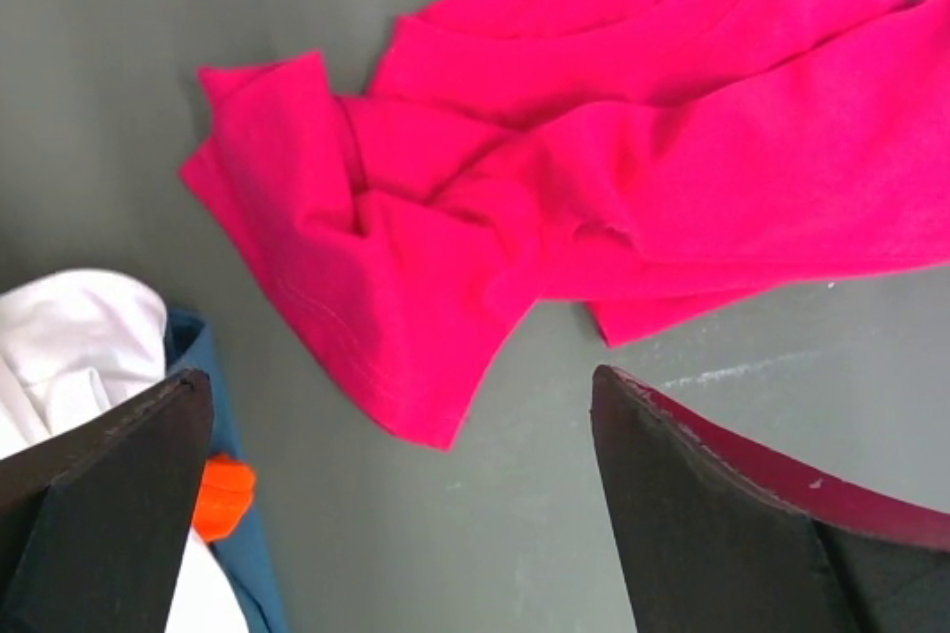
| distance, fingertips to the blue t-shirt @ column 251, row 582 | 186mm. |
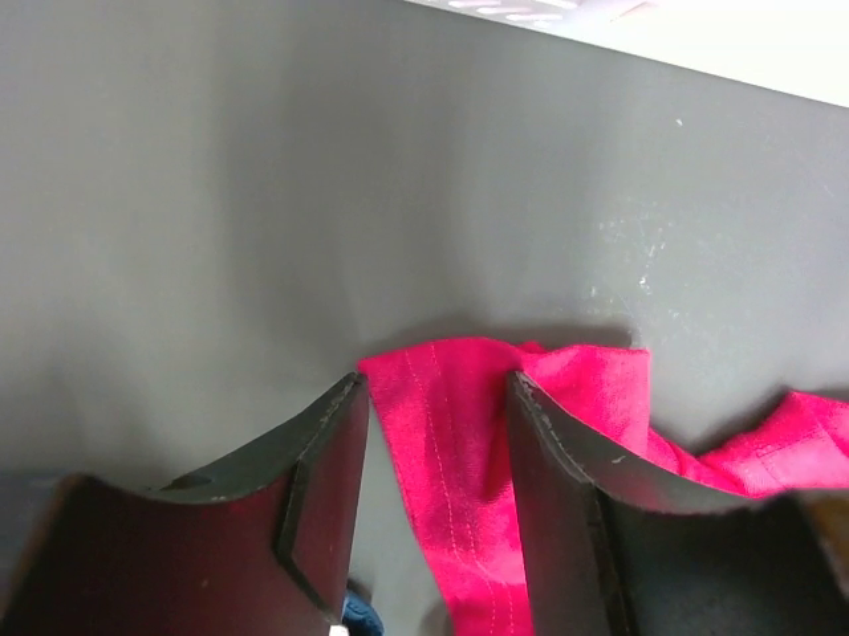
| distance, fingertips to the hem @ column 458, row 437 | 16mm. |
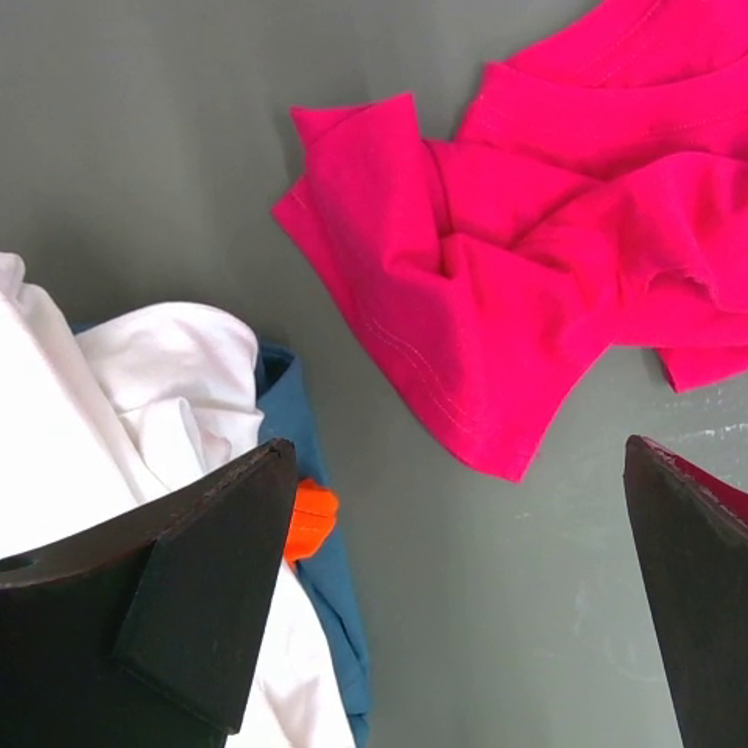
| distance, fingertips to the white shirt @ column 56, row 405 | 128mm. |
